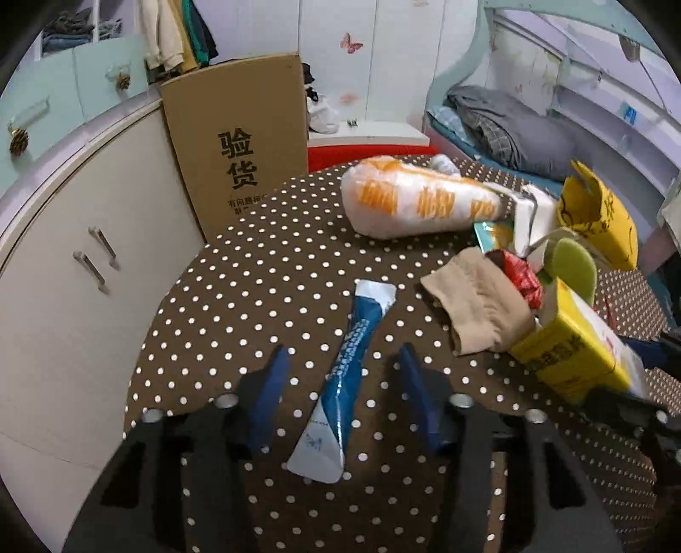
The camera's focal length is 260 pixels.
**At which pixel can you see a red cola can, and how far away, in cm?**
no red cola can in this image

**Which has the larger distance to the camera, the brown polka-dot table at pixel 264,263 or the spot at 350,450?**
brown polka-dot table at pixel 264,263

**At which pixel can you see a cardboard carton, and how far away, in cm?**
238,140, 69.3 centimetres

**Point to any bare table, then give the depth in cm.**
not in frame

